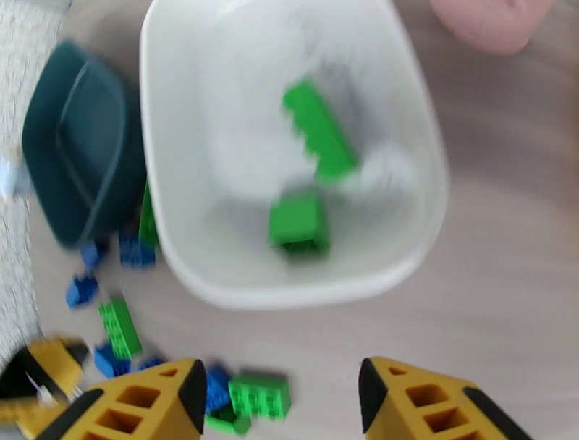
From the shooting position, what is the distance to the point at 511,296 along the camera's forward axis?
16.4 centimetres

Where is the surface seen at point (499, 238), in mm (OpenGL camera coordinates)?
(141, -10, -166)

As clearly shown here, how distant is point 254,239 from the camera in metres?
0.216

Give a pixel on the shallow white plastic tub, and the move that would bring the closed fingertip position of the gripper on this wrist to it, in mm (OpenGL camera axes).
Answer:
(290, 298), offset (-1, 12, -59)

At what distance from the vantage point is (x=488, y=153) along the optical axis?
6.44 inches

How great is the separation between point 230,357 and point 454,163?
23.3 centimetres

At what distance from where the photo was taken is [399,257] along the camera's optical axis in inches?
5.24

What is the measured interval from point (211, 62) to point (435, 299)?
24.5 cm

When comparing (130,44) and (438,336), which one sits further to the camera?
(130,44)

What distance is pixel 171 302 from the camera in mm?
262

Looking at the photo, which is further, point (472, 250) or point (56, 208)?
point (56, 208)

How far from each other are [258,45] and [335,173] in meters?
0.126

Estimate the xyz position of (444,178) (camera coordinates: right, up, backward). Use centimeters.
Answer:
(6.8, 1.9, -12.0)

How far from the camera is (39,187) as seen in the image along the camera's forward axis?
24.5 cm

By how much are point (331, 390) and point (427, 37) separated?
0.278 m

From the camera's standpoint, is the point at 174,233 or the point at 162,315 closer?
the point at 174,233

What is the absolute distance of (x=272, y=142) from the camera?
0.210 metres

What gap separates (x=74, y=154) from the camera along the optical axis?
29.8 cm
